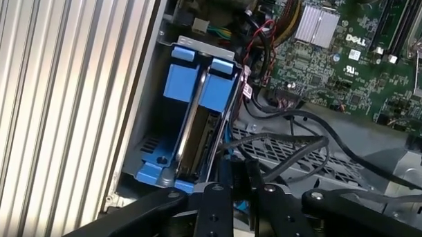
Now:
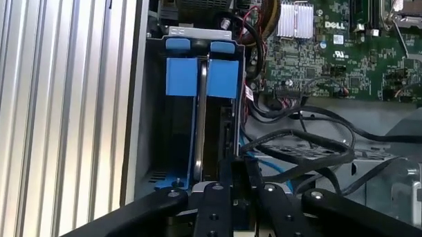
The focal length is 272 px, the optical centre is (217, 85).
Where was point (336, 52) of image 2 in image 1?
[348, 67]
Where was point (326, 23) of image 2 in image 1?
[348, 35]
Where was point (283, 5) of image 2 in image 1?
[310, 7]
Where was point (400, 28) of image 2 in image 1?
[420, 60]
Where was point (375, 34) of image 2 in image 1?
[392, 60]
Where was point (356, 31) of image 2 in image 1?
[375, 52]
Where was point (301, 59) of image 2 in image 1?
[310, 65]
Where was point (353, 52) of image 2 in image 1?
[364, 71]
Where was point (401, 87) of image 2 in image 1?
[399, 116]
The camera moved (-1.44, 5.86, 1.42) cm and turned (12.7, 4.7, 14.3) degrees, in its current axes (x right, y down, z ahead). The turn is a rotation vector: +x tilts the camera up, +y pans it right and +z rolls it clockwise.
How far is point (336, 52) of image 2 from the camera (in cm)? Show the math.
Match in image 1: (348, 67)
Lens distortion: small
Corrected for the turn = (348, 67) rotated by (-12.7, -4.7, -14.3) degrees = (321, 98)
Shift in y = 98 - 52 = 46 px
Pixels from centre = 98 - 85 = 13 px
Depth = (focal length · move down - pixels from centre · move ahead) / shift = (272 · 5.86 - 13 · 1.42) / 46 = (1593.92 - 18.46) / 46 = 1575.46 / 46 = 34.2 cm
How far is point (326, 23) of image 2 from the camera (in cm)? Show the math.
Match in image 1: (348, 35)
Lens distortion: small
Corrected for the turn = (348, 35) rotated by (-12.7, -4.7, -14.3) degrees = (311, 70)
Shift in y = 70 - 23 = 47 px
Pixels from centre = 70 - 85 = -15 px
Depth = (focal length · move down - pixels from centre · move ahead) / shift = (272 · 5.86 - (-15) · 1.42) / 47 = (1593.92 - (-21.3)) / 47 = 1615.22 / 47 = 34.4 cm
